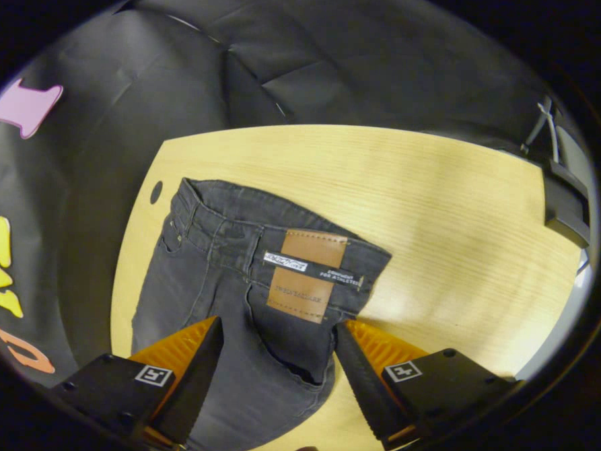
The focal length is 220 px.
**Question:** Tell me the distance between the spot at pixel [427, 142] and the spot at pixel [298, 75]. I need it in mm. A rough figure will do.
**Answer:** 692 millimeters

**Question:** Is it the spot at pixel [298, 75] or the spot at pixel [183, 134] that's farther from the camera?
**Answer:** The spot at pixel [298, 75]

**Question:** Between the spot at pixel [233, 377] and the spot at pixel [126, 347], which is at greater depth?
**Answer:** The spot at pixel [126, 347]

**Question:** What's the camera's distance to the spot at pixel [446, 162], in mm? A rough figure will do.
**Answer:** 140 millimeters

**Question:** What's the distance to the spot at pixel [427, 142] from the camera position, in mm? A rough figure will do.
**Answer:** 151 millimeters

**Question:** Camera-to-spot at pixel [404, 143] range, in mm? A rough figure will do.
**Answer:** 161 millimeters

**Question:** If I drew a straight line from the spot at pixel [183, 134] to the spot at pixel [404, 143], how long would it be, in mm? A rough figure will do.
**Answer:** 587 millimeters

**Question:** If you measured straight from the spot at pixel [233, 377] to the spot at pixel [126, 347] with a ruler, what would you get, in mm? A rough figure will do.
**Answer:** 436 millimeters

